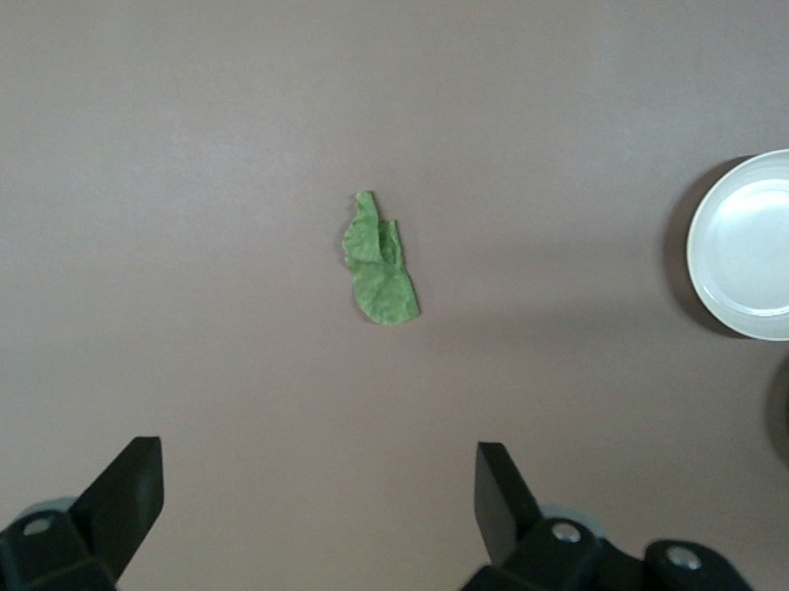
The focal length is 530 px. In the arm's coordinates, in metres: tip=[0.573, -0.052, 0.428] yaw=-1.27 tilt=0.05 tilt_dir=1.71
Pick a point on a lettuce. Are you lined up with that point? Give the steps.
Lettuce: pixel (380, 259)
Going straight down, the gripper lands at: (364, 292)
Error right in the picture ≈ 0.017 m
Error up in the picture ≈ 0.037 m
Picture right, in the arm's axes = (cos(yaw), sin(yaw)) = (cos(-1.27), sin(-1.27)) = (0.296, -0.955)
Picture up, in the arm's axes = (-sin(yaw), cos(yaw)) = (0.955, 0.296)
Move = error right * picture right + error up * picture up = 0.017 * (0.296, -0.955) + 0.037 * (0.955, 0.296) = (0.040, -0.005) m
Target = tip + move = (0.573, -0.052) + (0.040, -0.005) = (0.613, -0.057) m
Length of the move = sqrt(0.040^2 + (-0.005)^2) = 0.040 m
Lined up (within 0.02 m)? 0.040 >= 0.02, so no
